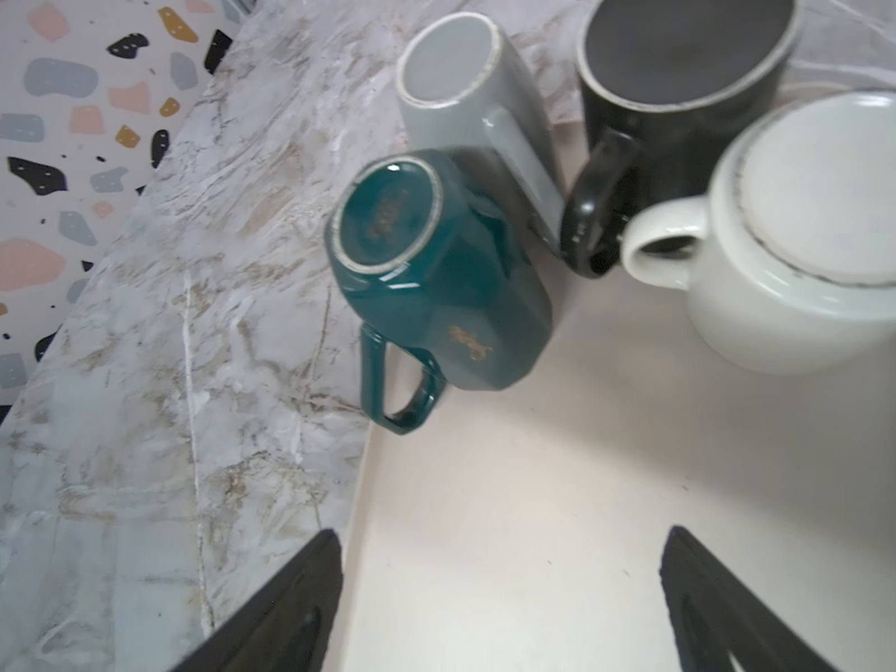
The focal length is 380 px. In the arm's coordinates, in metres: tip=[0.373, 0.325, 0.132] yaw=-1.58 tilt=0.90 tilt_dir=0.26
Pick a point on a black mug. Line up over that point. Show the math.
Black mug: pixel (680, 64)
Going straight down, the gripper lands at: (573, 525)
Gap right in the picture ≈ 0.066 m
Gap up in the picture ≈ 0.149 m
Picture right, in the arm's axes = (cos(yaw), sin(yaw)) = (cos(-1.58), sin(-1.58)) = (-0.009, -1.000)
Picture up, in the arm's axes = (-sin(yaw), cos(yaw)) = (1.000, -0.009)
Move = gap right × picture right + gap up × picture up = 0.066 × (-0.009, -1.000) + 0.149 × (1.000, -0.009) = (0.148, -0.067) m
New position = tip + move = (0.373, 0.325) + (0.148, -0.067) = (0.521, 0.258) m
Length of the move = √(0.148² + (-0.067)²) = 0.162 m
Lined up to begin with (within 0.02 m)? 0.162 ≥ 0.02, so no
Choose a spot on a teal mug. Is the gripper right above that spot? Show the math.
Teal mug: pixel (438, 278)
Going straight down, the gripper lands at: (573, 525)
Gap right in the picture ≈ -0.026 m
Gap up in the picture ≈ 0.079 m
Picture right, in the arm's axes = (cos(yaw), sin(yaw)) = (cos(-1.58), sin(-1.58)) = (-0.009, -1.000)
Picture up, in the arm's axes = (-sin(yaw), cos(yaw)) = (1.000, -0.009)
Move = gap right × picture right + gap up × picture up = -0.026 × (-0.009, -1.000) + 0.079 × (1.000, -0.009) = (0.079, 0.025) m
New position = tip + move = (0.373, 0.325) + (0.079, 0.025) = (0.452, 0.350) m
Length of the move = √(0.079² + 0.025²) = 0.083 m
Lined up (within 0.02 m)? 0.083 ≥ 0.02, so no
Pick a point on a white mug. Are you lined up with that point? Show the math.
White mug: pixel (859, 213)
Going straight down, the gripper lands at: (573, 525)
Gap right in the picture ≈ 0.108 m
Gap up in the picture ≈ 0.089 m
Picture right, in the arm's axes = (cos(yaw), sin(yaw)) = (cos(-1.58), sin(-1.58)) = (-0.009, -1.000)
Picture up, in the arm's axes = (-sin(yaw), cos(yaw)) = (1.000, -0.009)
Move = gap right × picture right + gap up × picture up = 0.108 × (-0.009, -1.000) + 0.089 × (1.000, -0.009) = (0.088, -0.109) m
New position = tip + move = (0.373, 0.325) + (0.088, -0.109) = (0.461, 0.216) m
Length of the move = √(0.088² + (-0.109)²) = 0.140 m
Lined up (within 0.02 m)? 0.140 ≥ 0.02, so no
